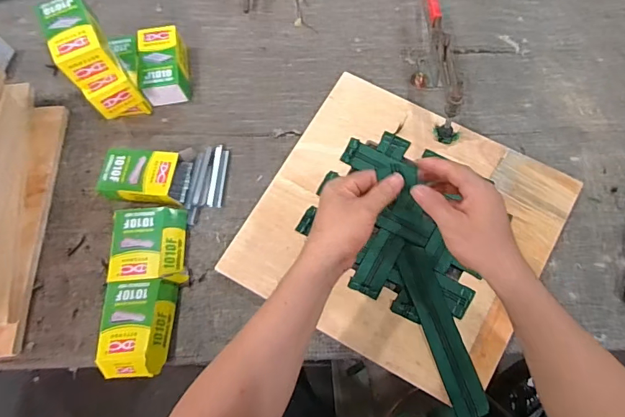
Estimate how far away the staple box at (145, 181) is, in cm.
66.9
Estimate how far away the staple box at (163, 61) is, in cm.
73.0
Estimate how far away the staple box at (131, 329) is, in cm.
59.1
